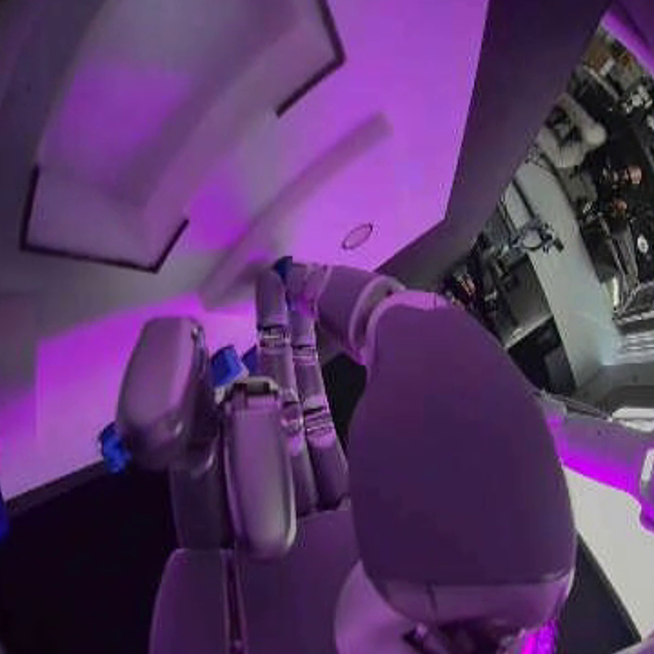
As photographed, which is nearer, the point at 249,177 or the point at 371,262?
the point at 249,177

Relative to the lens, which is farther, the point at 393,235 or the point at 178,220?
the point at 393,235

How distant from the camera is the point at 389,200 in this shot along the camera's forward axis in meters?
0.148

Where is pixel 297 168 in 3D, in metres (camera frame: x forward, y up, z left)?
(0.088, 0.049, 0.012)

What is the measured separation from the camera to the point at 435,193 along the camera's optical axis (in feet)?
0.563

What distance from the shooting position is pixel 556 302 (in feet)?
6.399

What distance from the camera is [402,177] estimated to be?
0.133 m

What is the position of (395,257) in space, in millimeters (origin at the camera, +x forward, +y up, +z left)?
(255, 62, -72)

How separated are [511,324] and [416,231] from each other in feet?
4.425

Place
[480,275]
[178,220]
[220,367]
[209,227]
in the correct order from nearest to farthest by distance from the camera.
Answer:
[178,220] < [209,227] < [220,367] < [480,275]

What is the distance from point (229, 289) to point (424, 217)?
0.551ft

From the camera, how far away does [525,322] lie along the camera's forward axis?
1.201 metres

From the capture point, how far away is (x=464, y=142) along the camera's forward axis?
0.127 meters

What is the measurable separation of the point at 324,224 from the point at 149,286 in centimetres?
8.7

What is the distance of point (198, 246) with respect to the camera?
0.301 ft

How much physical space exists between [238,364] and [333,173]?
128mm

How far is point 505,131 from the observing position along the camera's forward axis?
0.440ft

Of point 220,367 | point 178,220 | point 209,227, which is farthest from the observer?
point 220,367

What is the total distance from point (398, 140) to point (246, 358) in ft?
0.588

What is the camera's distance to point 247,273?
0.125 metres

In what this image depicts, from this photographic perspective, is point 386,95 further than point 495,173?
No

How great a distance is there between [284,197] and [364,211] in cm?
6.0

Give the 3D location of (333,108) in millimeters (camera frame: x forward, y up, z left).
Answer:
(74, 61, 0)
